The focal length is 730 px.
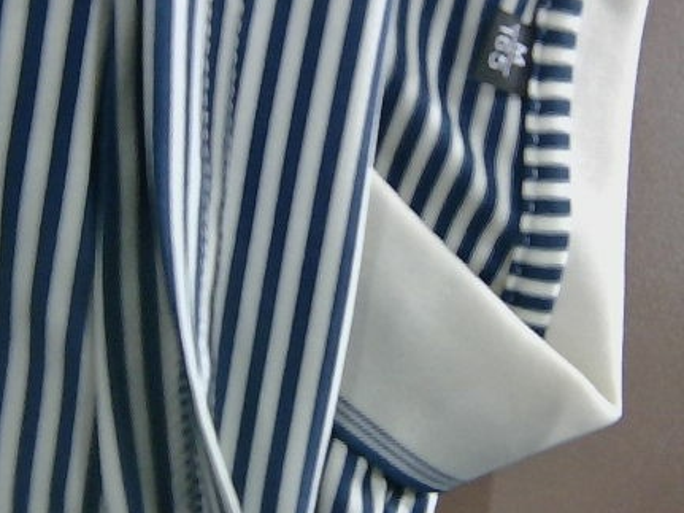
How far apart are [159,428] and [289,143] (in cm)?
5.5

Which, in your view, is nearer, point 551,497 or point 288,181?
point 288,181

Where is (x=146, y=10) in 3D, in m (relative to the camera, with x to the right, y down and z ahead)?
(-0.030, -0.038, 0.111)

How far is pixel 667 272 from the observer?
179mm

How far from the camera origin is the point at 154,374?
12.7 centimetres

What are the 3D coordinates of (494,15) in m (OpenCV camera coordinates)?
(0.029, -0.046, 0.139)

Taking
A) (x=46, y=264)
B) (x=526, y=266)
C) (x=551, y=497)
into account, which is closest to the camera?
(x=46, y=264)

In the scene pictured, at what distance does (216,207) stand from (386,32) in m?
0.042

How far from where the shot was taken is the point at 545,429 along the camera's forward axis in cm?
15.1

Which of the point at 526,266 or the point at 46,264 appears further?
the point at 526,266

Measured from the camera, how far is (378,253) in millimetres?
137

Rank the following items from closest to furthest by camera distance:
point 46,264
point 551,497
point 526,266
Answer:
point 46,264 < point 526,266 < point 551,497

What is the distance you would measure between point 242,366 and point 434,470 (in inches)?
1.80

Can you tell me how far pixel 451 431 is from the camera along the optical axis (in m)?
0.146

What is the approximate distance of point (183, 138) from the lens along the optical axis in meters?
0.116

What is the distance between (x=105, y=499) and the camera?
0.130 meters

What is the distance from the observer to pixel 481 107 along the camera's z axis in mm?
145

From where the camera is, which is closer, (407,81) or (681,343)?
(407,81)

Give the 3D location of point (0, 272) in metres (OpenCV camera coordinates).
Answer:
(-0.056, 0.003, 0.118)

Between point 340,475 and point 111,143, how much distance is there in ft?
0.245

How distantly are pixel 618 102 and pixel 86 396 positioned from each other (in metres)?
0.121

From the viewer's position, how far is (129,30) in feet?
0.373

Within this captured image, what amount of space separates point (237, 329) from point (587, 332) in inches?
2.90
